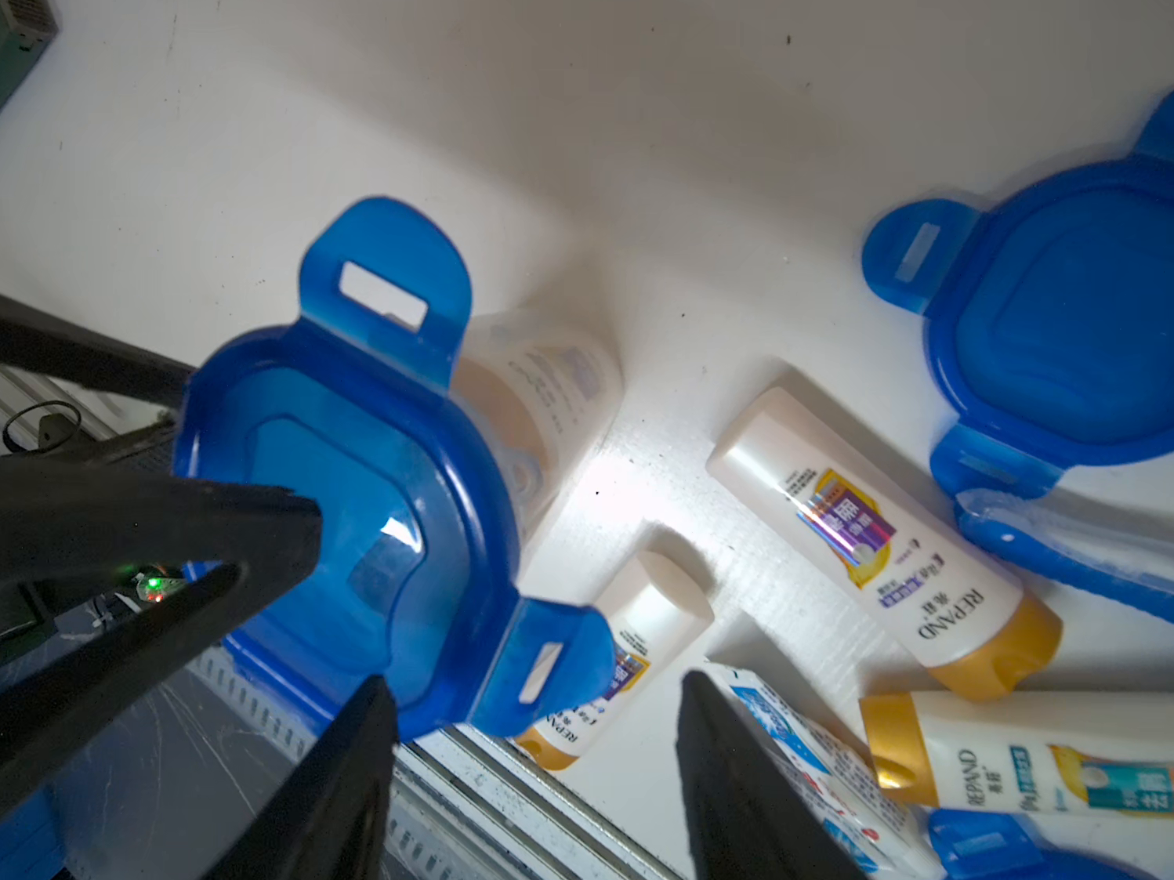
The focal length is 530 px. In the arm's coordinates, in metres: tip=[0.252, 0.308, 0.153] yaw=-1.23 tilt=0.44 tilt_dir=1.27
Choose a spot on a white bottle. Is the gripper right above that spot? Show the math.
White bottle: at (1044, 765)
Going straight down, the gripper lands at: (649, 463)
Error right in the image: about 0.136 m
Error up in the image: about -0.074 m
Image right, in the arm's axes = (cos(yaw), sin(yaw)) = (cos(-1.23), sin(-1.23)) = (0.334, -0.942)
Image up, in the arm's axes = (-sin(yaw), cos(yaw)) = (0.942, 0.334)
Move = error right * image right + error up * image up = 0.136 * (0.334, -0.942) + (-0.074) * (0.942, 0.334) = (-0.024, -0.153) m
Target = tip + move = (0.252, 0.308) + (-0.024, -0.153) = (0.228, 0.155) m
Distance to move = sqrt((-0.024)^2 + (-0.153)^2) = 0.155 m
Lined up (within 0.02 m)? 0.155 >= 0.02, so no
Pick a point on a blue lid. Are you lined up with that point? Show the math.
Blue lid: at (318, 407)
Going straight down, the gripper lands at: (649, 463)
Error right in the image: about -0.046 m
Error up in the image: about 0.047 m
Image right, in the arm's axes = (cos(yaw), sin(yaw)) = (cos(-1.23), sin(-1.23)) = (0.334, -0.942)
Image up, in the arm's axes = (-sin(yaw), cos(yaw)) = (0.942, 0.334)
Move = error right * image right + error up * image up = -0.046 * (0.334, -0.942) + 0.047 * (0.942, 0.334) = (0.029, 0.059) m
Target = tip + move = (0.252, 0.308) + (0.029, 0.059) = (0.281, 0.367) m
Distance to move = sqrt(0.029^2 + 0.059^2) = 0.066 m
Lined up (within 0.02 m)? 0.066 >= 0.02, so no
